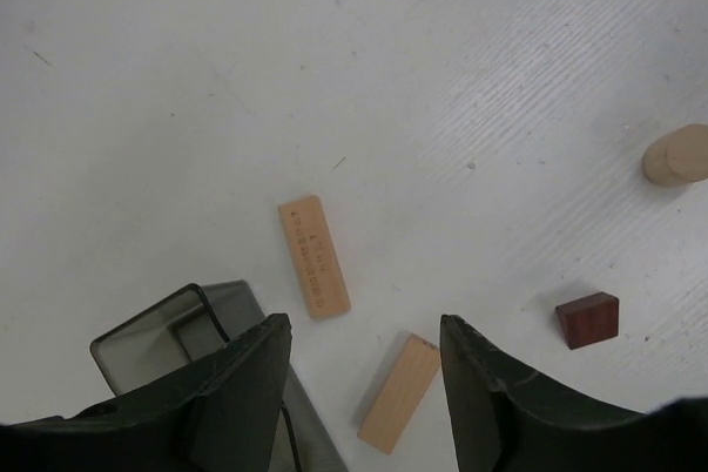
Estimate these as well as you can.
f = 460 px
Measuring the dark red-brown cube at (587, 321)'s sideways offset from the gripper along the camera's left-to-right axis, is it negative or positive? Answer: positive
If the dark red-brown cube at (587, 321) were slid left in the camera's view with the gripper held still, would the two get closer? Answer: yes
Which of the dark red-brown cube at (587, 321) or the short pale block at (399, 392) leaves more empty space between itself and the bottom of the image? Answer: the dark red-brown cube
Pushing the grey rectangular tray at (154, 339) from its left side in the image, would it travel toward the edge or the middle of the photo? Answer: the middle
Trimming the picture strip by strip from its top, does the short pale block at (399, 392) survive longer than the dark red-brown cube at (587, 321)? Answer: yes
